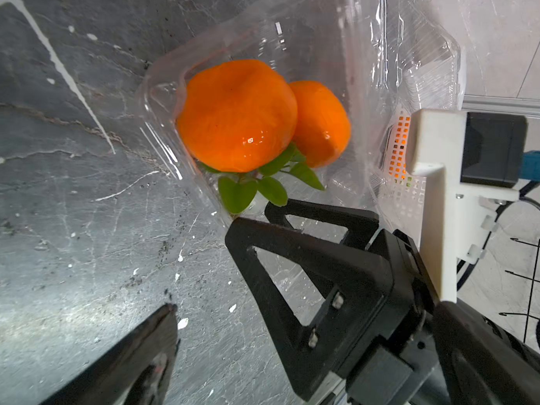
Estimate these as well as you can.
Q: alignment move for the orange at (237, 119) (inches)? No need to be exact.
A: Relative to where the gripper currently aims, the orange at (237, 119) lies 1 in left and 2 in up.
Q: Would the gripper still be short of the orange at (237, 119) after advancing 4 in in the direction it points? Write 1 for yes and 0 for no.
A: 0
